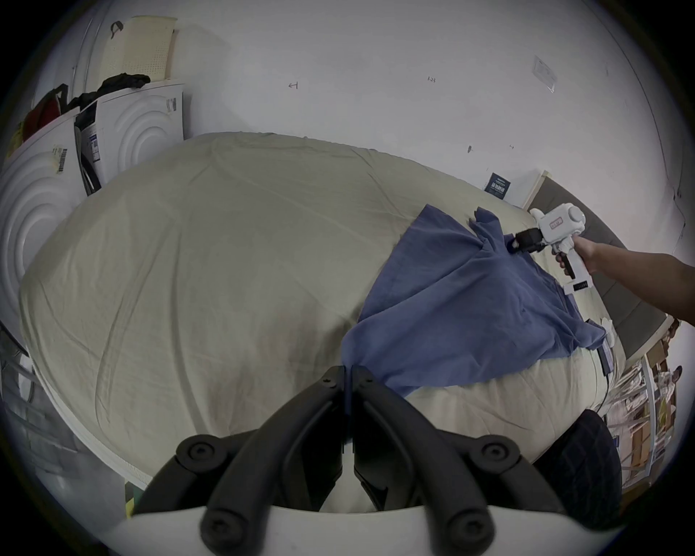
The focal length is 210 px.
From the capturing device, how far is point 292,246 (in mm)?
256

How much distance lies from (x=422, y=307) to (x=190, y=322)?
0.243 meters

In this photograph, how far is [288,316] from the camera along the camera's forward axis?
0.192 m

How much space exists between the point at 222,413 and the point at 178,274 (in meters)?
0.162

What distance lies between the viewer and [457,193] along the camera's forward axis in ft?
2.119

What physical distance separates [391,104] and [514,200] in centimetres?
103.0

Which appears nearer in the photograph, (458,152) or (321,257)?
(321,257)

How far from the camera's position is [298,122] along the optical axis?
83.3cm

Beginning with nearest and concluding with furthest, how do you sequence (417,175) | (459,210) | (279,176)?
(279,176)
(459,210)
(417,175)

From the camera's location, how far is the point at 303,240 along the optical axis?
0.267 m

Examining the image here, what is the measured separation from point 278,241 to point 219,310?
118 mm

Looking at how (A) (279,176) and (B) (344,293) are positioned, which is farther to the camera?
(A) (279,176)

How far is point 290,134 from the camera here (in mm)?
874

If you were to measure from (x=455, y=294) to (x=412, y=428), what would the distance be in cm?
22.6

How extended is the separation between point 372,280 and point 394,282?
0.029m

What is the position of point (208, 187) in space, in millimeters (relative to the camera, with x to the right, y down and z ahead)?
(-277, -182, 323)

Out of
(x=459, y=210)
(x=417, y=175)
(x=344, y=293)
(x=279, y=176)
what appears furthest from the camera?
(x=417, y=175)

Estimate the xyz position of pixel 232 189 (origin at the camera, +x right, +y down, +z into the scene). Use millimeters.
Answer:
(-220, -173, 332)

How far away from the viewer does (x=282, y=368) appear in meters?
0.158

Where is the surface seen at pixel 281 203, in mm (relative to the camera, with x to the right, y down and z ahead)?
(-112, -126, 320)

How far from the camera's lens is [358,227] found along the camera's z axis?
317mm

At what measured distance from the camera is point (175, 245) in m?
0.212

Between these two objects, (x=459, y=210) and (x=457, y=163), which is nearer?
(x=459, y=210)
